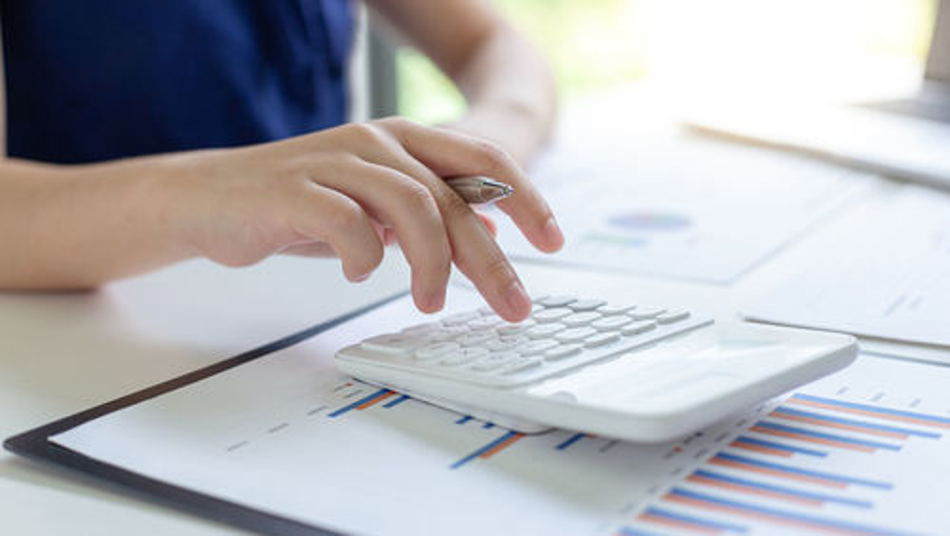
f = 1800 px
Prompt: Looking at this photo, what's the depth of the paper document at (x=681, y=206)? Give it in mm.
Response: 927 mm

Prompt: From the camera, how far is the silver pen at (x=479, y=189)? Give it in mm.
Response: 697 mm

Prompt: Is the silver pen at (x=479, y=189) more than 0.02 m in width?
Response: no

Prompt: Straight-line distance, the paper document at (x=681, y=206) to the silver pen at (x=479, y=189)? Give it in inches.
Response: 10.0 in

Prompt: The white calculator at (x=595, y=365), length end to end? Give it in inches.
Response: 7.0 in

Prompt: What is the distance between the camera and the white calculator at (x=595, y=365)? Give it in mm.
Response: 622 mm

